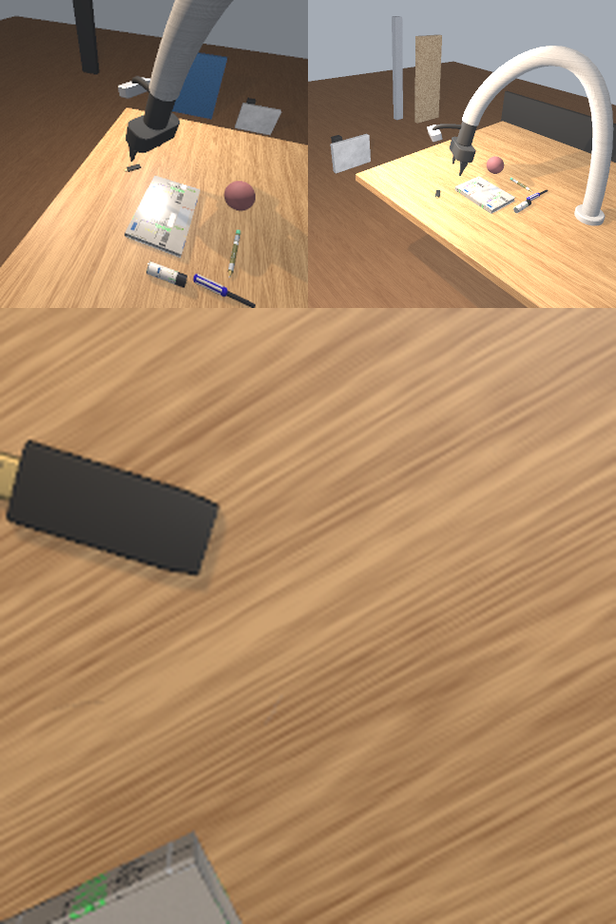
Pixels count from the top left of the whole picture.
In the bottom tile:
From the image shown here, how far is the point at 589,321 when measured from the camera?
20.4 cm

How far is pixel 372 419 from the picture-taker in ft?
0.664

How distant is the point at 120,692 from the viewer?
20.6cm

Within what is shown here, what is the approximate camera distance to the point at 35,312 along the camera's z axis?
0.636 feet
